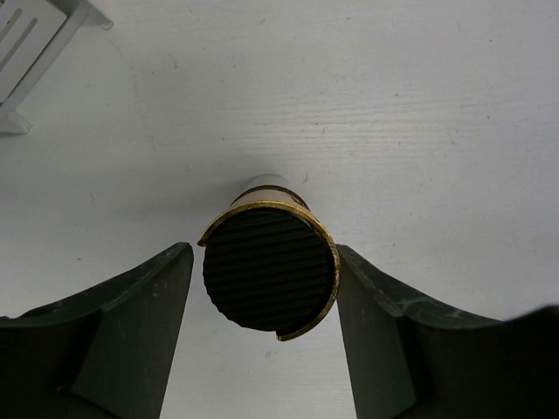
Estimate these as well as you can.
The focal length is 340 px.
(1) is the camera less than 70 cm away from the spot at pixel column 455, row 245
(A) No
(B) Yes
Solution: B
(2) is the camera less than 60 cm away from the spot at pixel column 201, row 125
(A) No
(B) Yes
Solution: B
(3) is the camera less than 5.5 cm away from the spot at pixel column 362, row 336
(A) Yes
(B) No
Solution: B
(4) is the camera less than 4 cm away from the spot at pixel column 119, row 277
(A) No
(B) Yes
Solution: A
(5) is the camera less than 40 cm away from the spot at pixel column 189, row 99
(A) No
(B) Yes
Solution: B
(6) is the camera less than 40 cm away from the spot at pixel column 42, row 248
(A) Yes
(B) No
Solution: A
